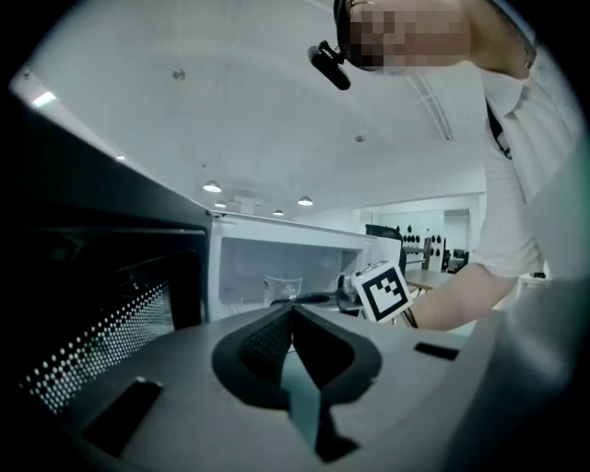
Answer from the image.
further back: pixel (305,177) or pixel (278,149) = Pixel (305,177).
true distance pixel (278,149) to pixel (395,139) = 315 cm.
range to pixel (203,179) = 512 cm.
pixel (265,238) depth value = 19 cm.
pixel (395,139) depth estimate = 258 cm.
